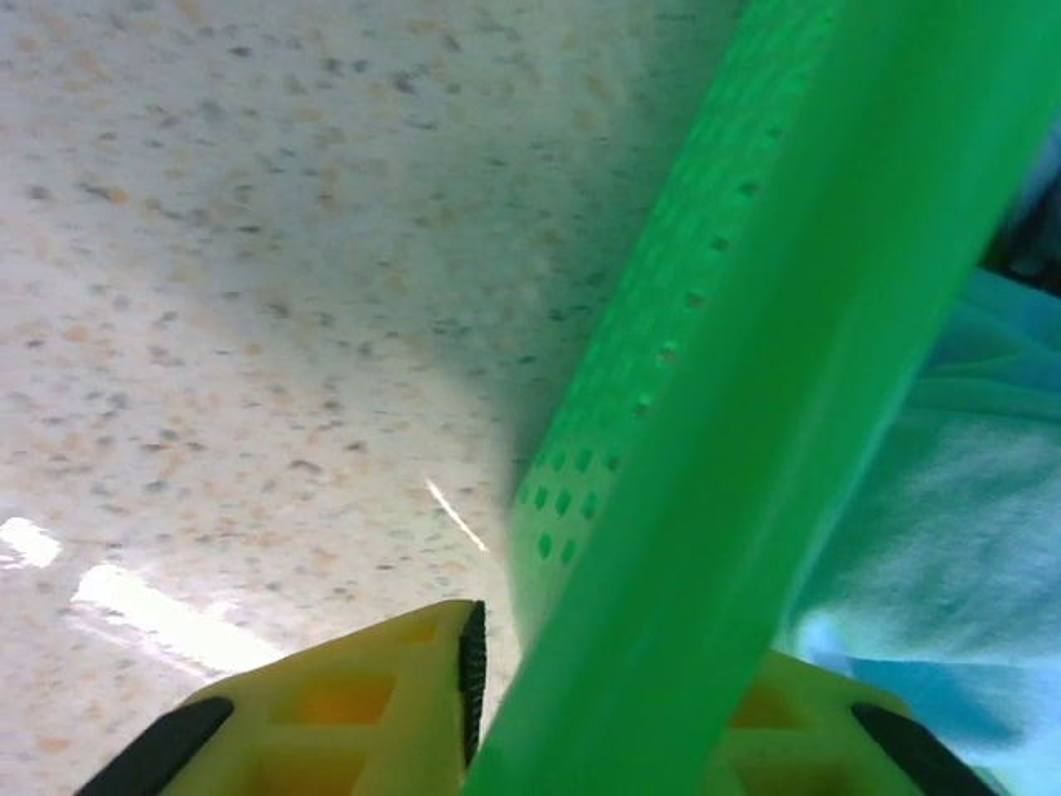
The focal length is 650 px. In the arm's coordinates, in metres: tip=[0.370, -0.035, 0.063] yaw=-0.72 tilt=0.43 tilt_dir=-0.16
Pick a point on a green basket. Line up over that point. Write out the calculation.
Green basket: pixel (864, 206)
Going straight down, the gripper lands at: (453, 501)
Error right in the picture ≈ 0.008 m
Error up in the picture ≈ 0.058 m
Picture right, in the arm's axes = (cos(yaw), sin(yaw)) = (cos(-0.72), sin(-0.72)) = (0.752, -0.659)
Picture up, in the arm's axes = (-sin(yaw), cos(yaw)) = (0.659, 0.752)
Move = error right × picture right + error up × picture up = 0.008 × (0.752, -0.659) + 0.058 × (0.659, 0.752) = (0.044, 0.038) m
New position = tip + move = (0.370, -0.035) + (0.044, 0.038) = (0.414, 0.003) m
Distance to move = √(0.044² + 0.038²) = 0.058 m
Lined up to begin with (within 0.02 m)? 0.058 ≥ 0.02, so no
